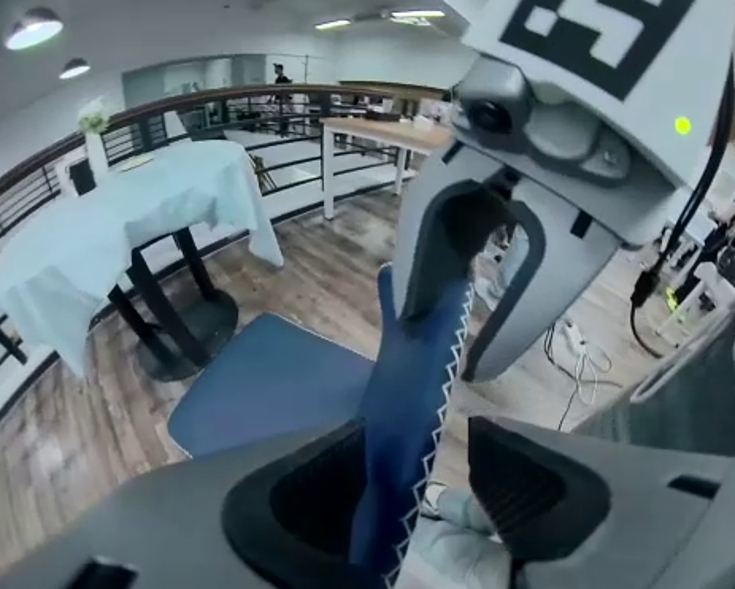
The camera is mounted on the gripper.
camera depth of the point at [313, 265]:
1504 millimeters
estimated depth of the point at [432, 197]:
126 millimeters
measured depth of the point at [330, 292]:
1331 millimeters
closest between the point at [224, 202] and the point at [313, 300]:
the point at [224, 202]
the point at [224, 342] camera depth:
1065 millimeters
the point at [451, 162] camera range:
120 millimeters
